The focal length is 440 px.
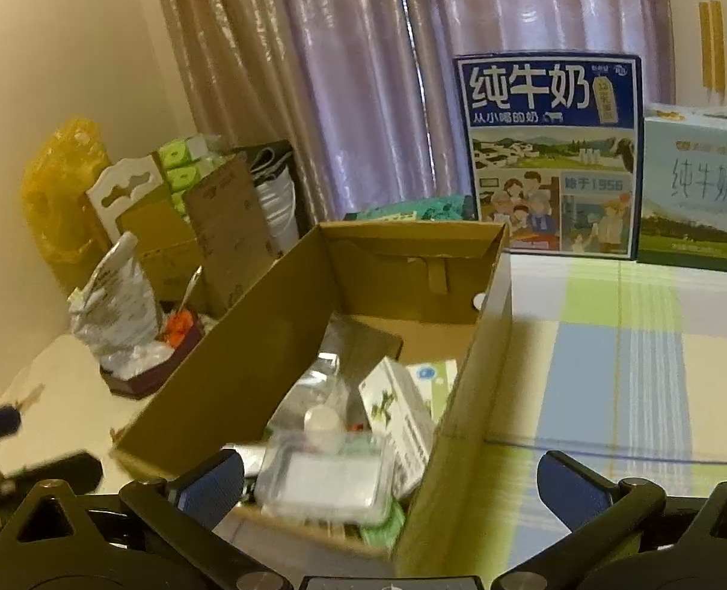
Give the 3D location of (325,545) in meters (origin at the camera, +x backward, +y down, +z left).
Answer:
(-0.180, 0.113, 0.019)

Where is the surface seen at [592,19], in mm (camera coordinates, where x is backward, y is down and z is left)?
(-1058, -878, -679)

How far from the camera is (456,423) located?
249mm

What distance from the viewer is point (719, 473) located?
0.26 m

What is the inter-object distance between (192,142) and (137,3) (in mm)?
872

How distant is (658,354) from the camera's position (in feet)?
1.27

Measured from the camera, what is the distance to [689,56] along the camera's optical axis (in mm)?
843

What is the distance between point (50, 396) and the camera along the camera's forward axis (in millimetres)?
1057

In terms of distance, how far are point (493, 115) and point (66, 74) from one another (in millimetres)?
1573

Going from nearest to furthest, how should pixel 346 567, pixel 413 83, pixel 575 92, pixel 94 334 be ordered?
pixel 346 567 → pixel 575 92 → pixel 94 334 → pixel 413 83

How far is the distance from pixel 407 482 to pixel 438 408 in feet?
0.31

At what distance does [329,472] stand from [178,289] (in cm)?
102.1

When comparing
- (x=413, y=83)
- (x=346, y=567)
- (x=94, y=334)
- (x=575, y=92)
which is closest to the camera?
(x=346, y=567)

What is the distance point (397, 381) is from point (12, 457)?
3.779 feet

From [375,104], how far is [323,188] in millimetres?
384

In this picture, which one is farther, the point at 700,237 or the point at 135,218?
the point at 135,218

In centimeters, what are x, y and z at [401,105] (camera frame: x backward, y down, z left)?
(-144.6, -65.9, -12.2)

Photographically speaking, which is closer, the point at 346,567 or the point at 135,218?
the point at 346,567

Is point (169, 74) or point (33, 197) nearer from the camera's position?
point (33, 197)

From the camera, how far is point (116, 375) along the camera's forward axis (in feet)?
3.20

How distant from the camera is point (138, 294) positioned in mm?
1049

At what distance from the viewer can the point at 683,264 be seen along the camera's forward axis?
1.616 feet

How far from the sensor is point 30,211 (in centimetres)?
116.5
